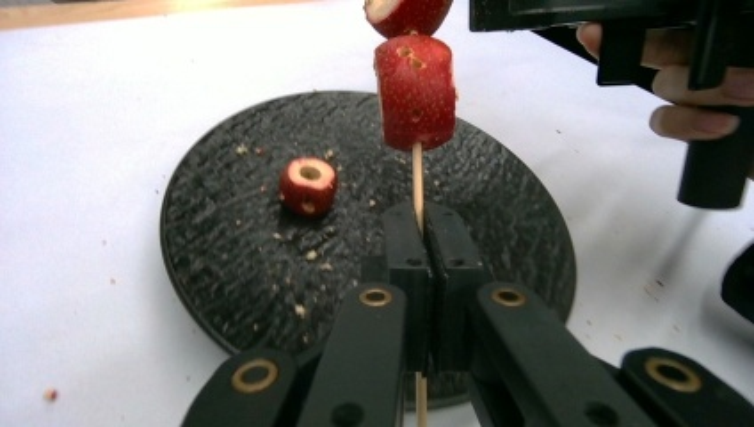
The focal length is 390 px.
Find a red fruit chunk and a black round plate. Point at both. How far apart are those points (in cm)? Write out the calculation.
Red fruit chunk: pixel (411, 57), depth ~ 8.4 cm
Black round plate: pixel (262, 265), depth ~ 17.3 cm
Difference across the image ~ 8.2 cm
Depth difference = 17.3 - 8.4 = 8.9 cm
Straight-line distance = sqrt(difference across the image**2 + depth difference**2) = sqrt(8.2**2 + 8.9**2) = 12.1 cm
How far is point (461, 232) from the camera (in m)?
0.08
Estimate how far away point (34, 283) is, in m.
0.16
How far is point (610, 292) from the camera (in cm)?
21.7
